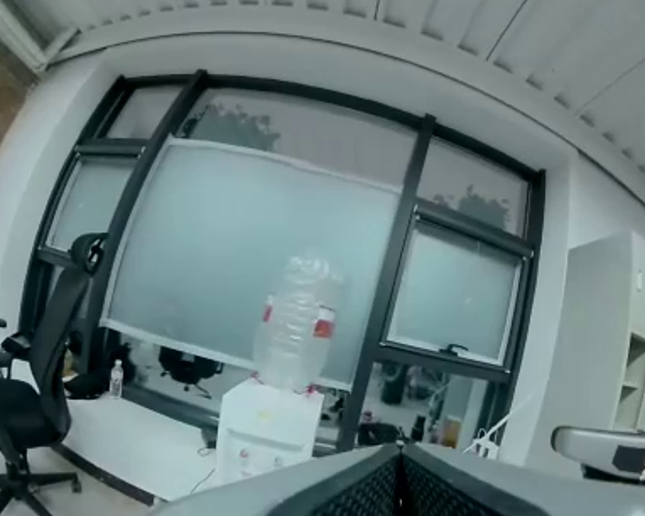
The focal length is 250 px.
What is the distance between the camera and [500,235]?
1.36m

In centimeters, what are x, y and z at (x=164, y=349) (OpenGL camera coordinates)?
(-100.7, -50.9, -149.1)

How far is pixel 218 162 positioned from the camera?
5.574 feet

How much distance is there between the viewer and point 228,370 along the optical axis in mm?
1452

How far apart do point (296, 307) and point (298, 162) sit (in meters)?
1.15

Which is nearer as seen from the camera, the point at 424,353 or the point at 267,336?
the point at 267,336

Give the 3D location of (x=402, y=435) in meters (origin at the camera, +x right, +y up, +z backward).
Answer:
(0.472, -1.160, -1.336)

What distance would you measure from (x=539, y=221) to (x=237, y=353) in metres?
2.12

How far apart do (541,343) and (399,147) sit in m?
1.54

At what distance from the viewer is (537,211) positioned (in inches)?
56.18

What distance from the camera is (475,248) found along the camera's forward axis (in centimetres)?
143.2

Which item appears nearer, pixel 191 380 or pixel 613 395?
pixel 613 395

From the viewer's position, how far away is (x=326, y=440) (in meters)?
1.26

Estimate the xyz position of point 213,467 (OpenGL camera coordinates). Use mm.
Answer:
(-576, -912, -944)

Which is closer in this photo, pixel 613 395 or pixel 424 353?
pixel 613 395

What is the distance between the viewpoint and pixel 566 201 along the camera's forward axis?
1.18 meters

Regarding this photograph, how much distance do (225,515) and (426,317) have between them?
145.1 centimetres

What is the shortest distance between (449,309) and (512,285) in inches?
19.86

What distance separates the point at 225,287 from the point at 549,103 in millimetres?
2439

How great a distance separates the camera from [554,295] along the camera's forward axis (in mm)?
1046

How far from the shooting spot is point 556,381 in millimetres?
802
